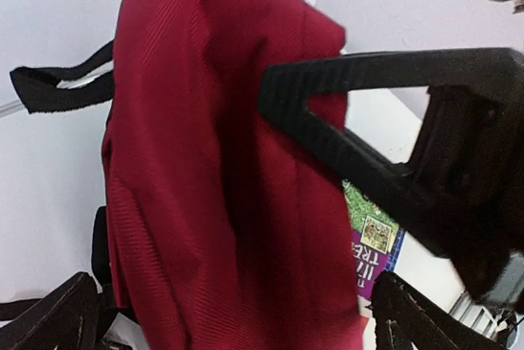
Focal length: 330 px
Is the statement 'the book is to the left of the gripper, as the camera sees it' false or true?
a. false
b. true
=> a. false
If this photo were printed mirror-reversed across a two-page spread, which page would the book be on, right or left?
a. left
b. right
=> a. left
